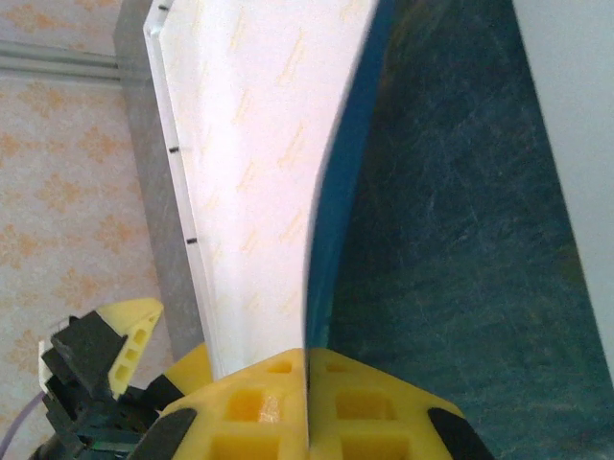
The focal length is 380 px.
What is the distance between the camera and point (356, 299) in inches? Leave out the unit. 8.1
I'm checking: point (0, 259) further than 8.4 inches from the camera? Answer yes or no. yes
Which sits in front relative to the camera, point (522, 349) or point (356, 302)? point (522, 349)
